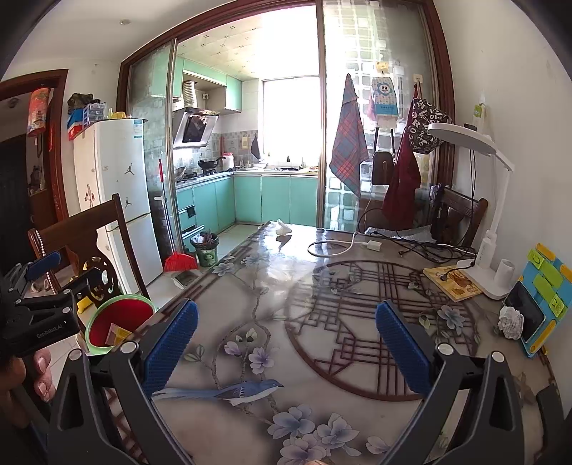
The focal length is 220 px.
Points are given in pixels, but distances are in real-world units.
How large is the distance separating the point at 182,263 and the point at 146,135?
1.230 metres

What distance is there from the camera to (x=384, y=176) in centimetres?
107.4

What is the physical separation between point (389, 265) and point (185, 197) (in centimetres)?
210.1

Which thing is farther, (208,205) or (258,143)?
(258,143)

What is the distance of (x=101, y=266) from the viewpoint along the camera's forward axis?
0.584 metres

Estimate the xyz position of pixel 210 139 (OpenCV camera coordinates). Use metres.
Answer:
(-1.194, -1.595, 3.055)

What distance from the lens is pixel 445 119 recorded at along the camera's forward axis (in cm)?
73.9

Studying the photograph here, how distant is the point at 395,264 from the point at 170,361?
0.622 m

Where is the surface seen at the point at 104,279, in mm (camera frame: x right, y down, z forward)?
(-674, 142, 600)

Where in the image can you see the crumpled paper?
[511, 322]

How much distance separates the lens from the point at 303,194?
2759 mm

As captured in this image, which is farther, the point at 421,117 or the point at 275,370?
the point at 421,117

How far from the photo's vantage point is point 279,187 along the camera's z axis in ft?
9.277

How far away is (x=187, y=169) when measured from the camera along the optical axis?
2656 mm

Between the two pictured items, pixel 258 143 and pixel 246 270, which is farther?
pixel 258 143

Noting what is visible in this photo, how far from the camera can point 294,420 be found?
210 mm

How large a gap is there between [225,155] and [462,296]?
3.177 metres

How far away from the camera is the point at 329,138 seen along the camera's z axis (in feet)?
3.799
